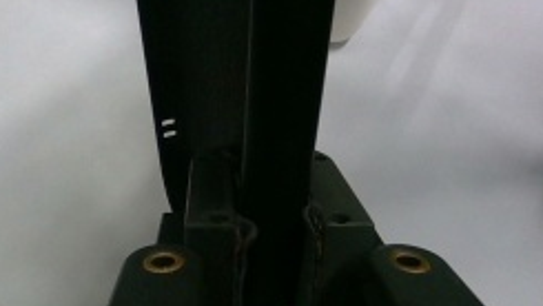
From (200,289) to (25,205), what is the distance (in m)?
0.166

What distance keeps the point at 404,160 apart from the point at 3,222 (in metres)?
0.194

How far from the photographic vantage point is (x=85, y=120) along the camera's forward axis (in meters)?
0.234

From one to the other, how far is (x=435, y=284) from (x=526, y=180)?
21.7 cm

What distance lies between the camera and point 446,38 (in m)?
0.328

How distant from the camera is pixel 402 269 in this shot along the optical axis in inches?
2.88

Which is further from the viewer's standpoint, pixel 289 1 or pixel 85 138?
pixel 85 138

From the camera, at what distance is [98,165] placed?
219 millimetres

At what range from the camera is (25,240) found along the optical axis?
189mm

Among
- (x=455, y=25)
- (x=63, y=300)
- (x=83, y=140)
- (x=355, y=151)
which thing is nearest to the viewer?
(x=63, y=300)

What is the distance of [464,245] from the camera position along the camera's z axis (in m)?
0.228

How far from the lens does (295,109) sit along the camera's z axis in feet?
0.238

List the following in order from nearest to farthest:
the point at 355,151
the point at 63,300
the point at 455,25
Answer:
the point at 63,300 → the point at 355,151 → the point at 455,25

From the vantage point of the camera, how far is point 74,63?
0.851 ft

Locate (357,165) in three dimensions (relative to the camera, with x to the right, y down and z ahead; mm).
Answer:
(42, 6, 246)

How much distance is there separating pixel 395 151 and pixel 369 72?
6.0 cm

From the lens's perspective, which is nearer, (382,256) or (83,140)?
(382,256)

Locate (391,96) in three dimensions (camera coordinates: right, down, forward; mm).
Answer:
(67, -32, 284)

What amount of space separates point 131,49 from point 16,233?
12.8cm

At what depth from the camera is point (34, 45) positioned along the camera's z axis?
10.35 inches

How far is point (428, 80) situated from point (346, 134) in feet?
0.243

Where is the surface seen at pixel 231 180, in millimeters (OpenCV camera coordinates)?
(-8, 6, 94)

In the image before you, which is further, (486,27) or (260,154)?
(486,27)
